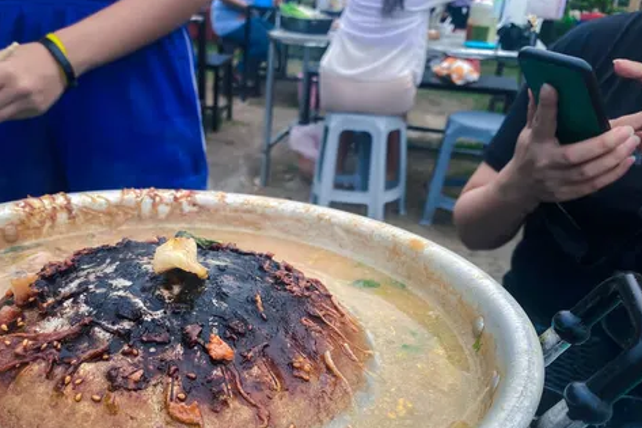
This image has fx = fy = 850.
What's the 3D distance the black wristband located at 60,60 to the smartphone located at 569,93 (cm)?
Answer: I'd say 49.8cm.
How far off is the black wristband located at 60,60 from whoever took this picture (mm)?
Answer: The depth is 866mm.
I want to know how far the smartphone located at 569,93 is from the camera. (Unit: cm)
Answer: About 78.2cm from the camera.
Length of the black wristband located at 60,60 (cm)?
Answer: Best guess, 5.9cm.
